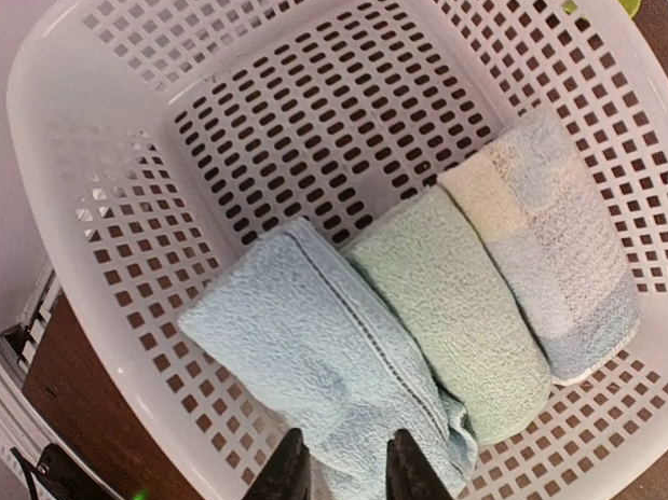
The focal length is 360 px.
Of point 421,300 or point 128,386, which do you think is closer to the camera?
point 128,386

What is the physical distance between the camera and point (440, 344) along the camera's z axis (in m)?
0.156

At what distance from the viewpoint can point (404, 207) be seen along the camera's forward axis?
0.546 ft

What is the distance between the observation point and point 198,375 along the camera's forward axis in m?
0.152

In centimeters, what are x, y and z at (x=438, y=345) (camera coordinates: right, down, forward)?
(4.7, 4.3, 15.6)

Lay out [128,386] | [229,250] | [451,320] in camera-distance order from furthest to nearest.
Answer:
[229,250] > [451,320] > [128,386]

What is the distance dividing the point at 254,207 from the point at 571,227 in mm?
180

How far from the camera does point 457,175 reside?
16.1 cm

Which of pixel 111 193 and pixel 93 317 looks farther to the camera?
pixel 111 193

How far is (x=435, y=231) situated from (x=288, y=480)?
0.119 metres

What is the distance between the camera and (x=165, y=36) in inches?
6.73

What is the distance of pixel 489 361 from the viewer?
15.2cm

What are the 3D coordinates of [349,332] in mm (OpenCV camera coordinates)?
(6, 34, 146)

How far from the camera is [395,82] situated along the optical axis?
0.215 m

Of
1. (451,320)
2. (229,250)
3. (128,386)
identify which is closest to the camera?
(128,386)

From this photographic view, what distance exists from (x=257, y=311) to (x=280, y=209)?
0.094 metres

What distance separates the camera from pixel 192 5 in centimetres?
16.3

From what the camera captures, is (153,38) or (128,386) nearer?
(128,386)

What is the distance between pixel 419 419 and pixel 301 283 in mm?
82

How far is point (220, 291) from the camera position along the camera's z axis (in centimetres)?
13.7

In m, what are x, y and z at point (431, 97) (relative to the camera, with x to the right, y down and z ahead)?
(0.061, -0.097, 0.211)

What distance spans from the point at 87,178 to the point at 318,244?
11.9cm

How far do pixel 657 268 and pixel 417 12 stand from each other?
0.222 meters
